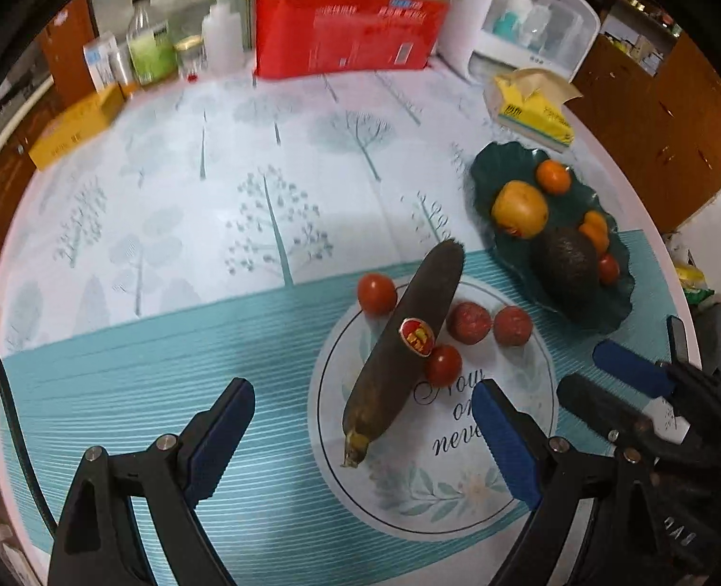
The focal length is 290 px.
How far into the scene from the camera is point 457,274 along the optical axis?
7.24 inches

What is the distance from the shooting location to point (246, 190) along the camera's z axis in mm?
234

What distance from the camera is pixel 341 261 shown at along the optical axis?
0.22 meters

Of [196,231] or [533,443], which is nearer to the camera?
[533,443]

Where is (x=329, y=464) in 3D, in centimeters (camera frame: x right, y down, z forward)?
(-1.9, 10.8, 16.1)

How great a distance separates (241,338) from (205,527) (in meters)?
0.14

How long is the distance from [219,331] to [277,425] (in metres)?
0.07

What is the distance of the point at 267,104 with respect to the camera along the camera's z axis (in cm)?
29.2

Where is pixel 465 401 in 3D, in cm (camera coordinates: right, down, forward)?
(7.5, 7.6, 18.8)

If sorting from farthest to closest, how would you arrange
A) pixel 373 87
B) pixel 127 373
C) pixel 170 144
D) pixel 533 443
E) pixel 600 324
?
pixel 373 87 → pixel 170 144 → pixel 600 324 → pixel 127 373 → pixel 533 443

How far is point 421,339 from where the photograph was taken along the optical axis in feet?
0.55

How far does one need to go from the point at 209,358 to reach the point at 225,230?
10.3cm

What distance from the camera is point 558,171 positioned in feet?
0.85

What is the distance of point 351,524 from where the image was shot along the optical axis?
0.14 metres

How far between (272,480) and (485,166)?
0.33 metres

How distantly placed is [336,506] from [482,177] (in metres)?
0.30

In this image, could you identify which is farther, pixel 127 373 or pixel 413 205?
pixel 413 205

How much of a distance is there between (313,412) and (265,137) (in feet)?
0.88

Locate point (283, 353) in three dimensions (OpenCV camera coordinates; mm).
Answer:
(-51, 40, 185)

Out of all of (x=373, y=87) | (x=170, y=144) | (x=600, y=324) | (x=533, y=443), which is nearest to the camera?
(x=533, y=443)

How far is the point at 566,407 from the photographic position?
10.3 cm

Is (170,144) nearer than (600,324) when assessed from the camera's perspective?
No

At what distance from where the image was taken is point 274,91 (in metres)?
0.31
